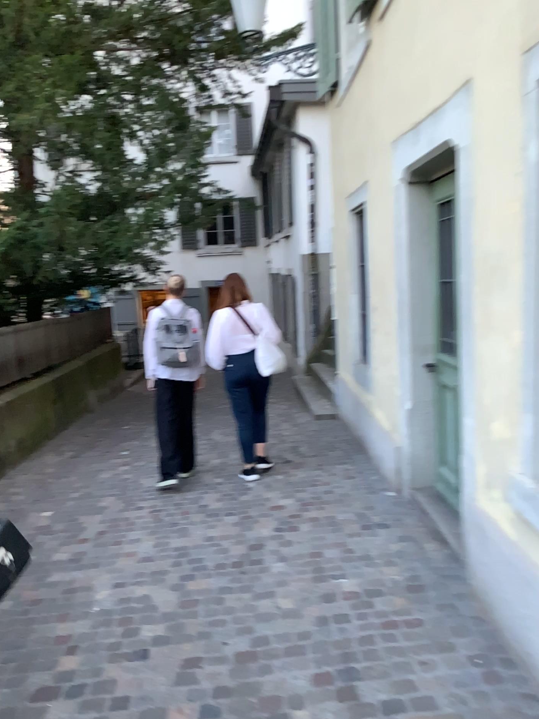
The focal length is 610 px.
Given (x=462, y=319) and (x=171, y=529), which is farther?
(x=171, y=529)

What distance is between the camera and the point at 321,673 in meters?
2.36

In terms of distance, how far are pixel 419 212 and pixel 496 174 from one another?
1395 millimetres

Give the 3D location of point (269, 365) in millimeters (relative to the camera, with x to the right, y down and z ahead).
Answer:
(-1, 44, 4829)

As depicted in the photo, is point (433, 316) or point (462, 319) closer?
point (462, 319)

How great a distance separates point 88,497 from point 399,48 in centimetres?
389

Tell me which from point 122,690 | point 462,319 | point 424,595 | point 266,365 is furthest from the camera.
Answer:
point 266,365

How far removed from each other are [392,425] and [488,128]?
2507 millimetres

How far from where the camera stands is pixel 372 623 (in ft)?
8.70

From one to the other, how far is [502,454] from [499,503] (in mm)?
215

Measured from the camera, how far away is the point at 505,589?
2446mm

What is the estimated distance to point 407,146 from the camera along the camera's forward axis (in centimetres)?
355

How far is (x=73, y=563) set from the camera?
3.62 m

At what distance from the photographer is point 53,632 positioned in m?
2.85

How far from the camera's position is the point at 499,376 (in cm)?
249

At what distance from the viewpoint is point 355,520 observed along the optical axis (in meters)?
3.89

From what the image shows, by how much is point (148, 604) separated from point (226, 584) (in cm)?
40

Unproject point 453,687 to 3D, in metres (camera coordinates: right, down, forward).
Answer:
(0.66, 1.17, 2.20)

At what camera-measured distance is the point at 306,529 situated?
3.83 meters

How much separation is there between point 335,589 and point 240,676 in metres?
0.75

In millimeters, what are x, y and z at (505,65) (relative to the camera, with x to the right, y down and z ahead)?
(866, -1078, 2232)

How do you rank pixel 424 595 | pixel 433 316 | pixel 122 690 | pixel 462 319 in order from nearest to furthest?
1. pixel 122 690
2. pixel 424 595
3. pixel 462 319
4. pixel 433 316
